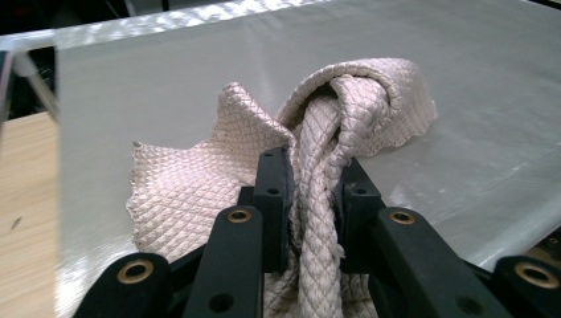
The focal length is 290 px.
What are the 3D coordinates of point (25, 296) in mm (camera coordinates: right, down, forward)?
(-233, 125, 262)

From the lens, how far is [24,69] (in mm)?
213

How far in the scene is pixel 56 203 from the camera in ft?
1.092

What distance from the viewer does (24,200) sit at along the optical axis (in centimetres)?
33.6

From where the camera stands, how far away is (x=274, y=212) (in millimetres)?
74

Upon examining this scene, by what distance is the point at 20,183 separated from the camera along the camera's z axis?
1.159 feet

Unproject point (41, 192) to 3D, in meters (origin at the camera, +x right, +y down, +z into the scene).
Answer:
(-0.289, 0.041, 0.344)

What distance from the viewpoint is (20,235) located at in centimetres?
30.5

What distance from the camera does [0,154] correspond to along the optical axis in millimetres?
388

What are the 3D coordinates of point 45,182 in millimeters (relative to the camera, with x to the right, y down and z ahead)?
(-294, 29, 356)

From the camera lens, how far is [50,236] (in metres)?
0.303

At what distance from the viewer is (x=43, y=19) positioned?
1.353 m
